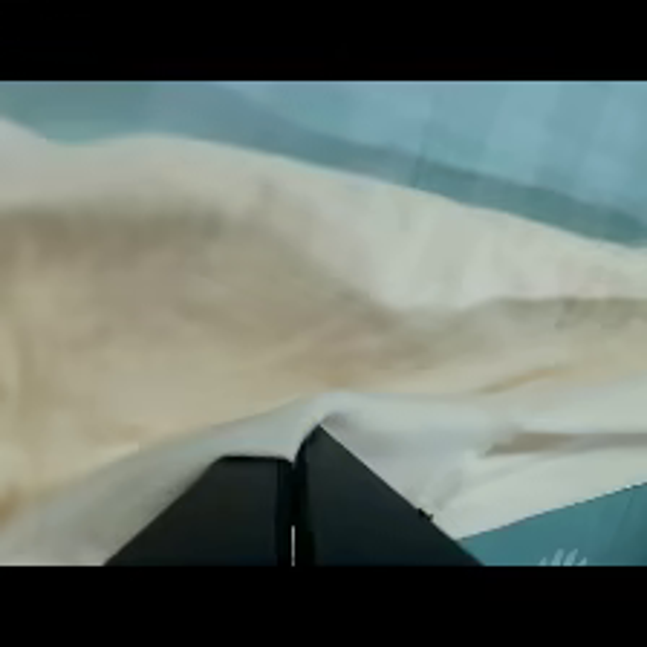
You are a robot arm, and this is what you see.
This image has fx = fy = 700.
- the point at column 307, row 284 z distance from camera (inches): 10.8
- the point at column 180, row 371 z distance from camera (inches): 10.0
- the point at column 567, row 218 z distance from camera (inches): 14.0
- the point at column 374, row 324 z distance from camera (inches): 11.9
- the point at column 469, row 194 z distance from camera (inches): 12.2
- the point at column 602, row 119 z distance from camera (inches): 13.6
